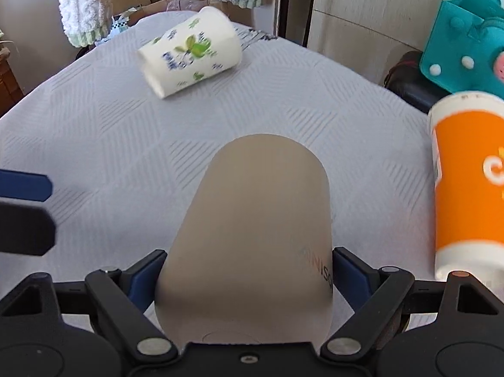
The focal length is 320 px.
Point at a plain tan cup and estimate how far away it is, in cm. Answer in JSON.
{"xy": [253, 226], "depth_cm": 11.7}
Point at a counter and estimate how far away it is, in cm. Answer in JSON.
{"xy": [80, 123], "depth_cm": 27.2}
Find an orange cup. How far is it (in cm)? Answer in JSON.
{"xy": [475, 187], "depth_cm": 17.3}
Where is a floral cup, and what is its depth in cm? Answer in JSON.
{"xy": [192, 52], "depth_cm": 25.8}
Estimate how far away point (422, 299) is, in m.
0.081
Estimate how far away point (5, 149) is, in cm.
25.1
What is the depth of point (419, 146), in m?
0.267
